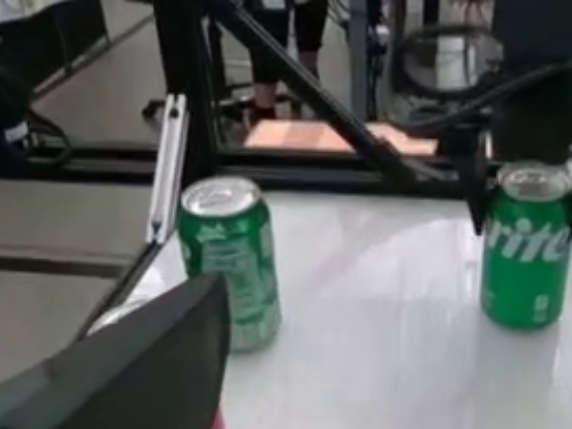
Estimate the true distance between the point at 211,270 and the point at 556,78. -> about 0.273 m
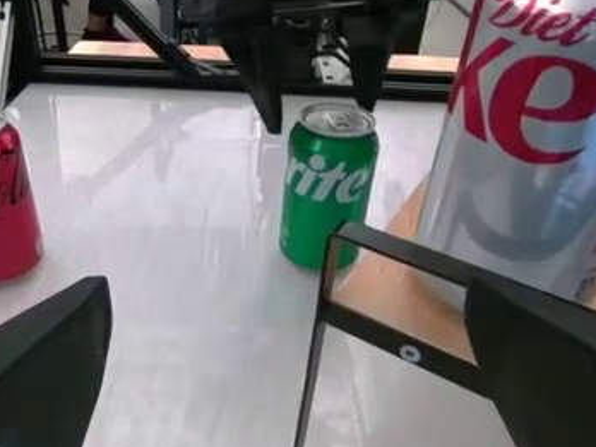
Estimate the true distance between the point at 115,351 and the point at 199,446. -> about 0.097 m
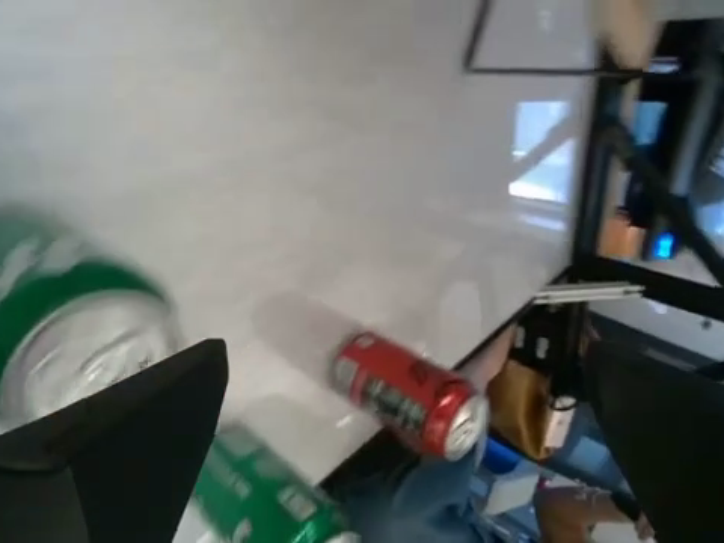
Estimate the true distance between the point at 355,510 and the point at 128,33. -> about 0.489 m
